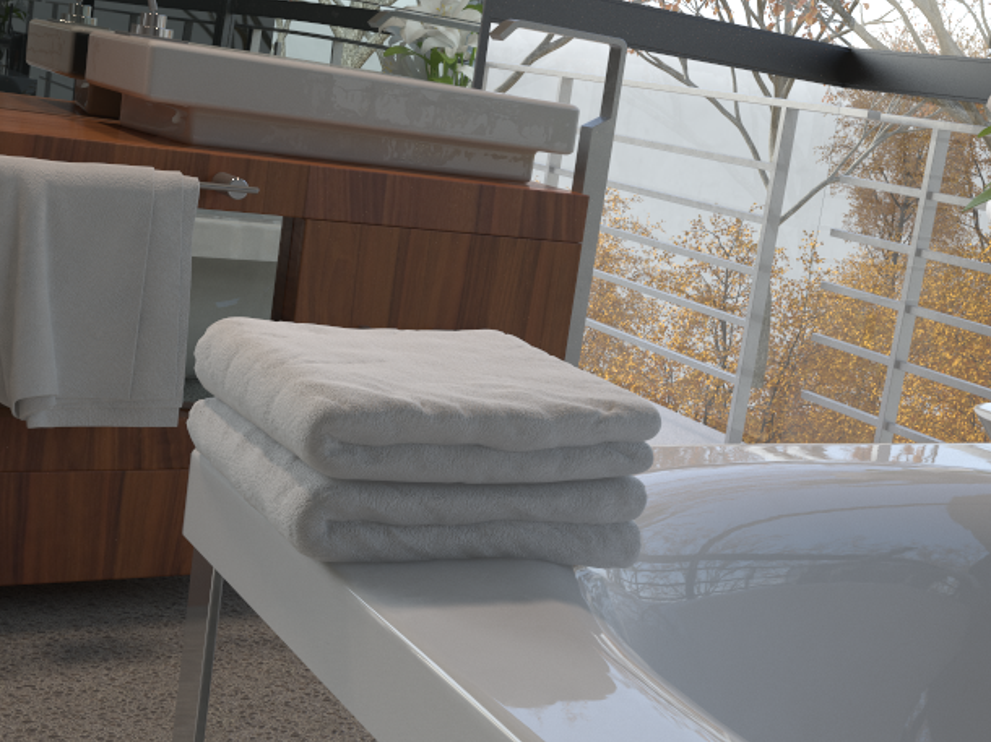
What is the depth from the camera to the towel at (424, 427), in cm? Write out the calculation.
Opposite edges: (189, 433), (651, 453)
Real size across the line of sight ≈ 39.6 cm
Size in pixels = √((651 - 189)² + (453 - 433)²) = 462 px
Focal length ≈ 1440 px
Distance from the camera = focal length × real size / size in pixels = 1440 × 39.6 / 462 = 123.4 cm
